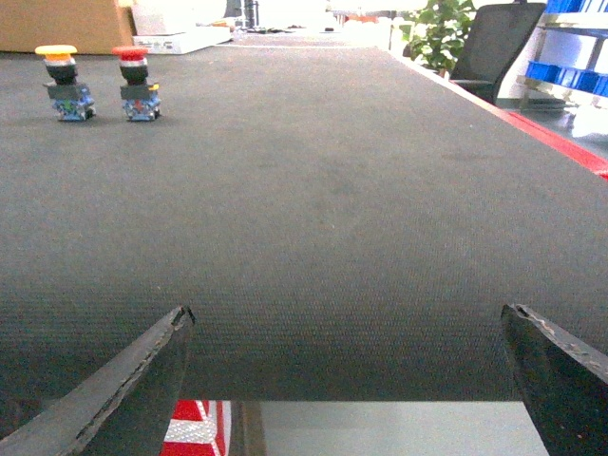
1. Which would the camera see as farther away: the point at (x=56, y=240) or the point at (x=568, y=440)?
The point at (x=56, y=240).
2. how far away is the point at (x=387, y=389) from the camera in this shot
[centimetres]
19.5 centimeters.
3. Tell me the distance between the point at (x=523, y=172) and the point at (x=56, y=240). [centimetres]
36.0 centimeters.
